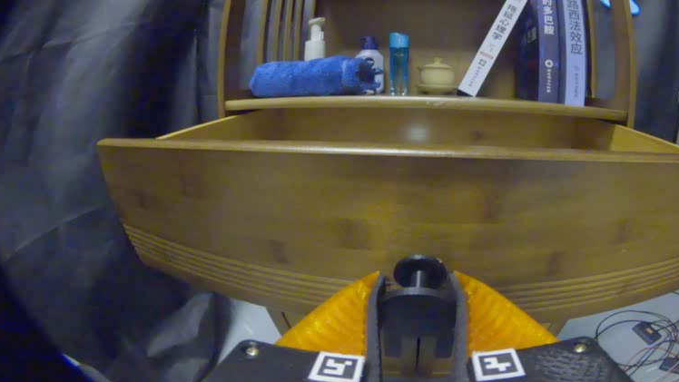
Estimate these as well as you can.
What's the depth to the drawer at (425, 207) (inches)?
It's about 5.7 inches away.
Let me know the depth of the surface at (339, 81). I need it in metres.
The surface at (339, 81) sits about 0.369 metres away.
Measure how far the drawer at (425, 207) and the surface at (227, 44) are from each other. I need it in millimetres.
They're about 360 millimetres apart.
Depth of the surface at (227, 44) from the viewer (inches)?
The depth is 13.2 inches.
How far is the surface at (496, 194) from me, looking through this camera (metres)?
The surface at (496, 194) sits about 0.134 metres away.
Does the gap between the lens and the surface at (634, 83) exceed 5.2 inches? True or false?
True
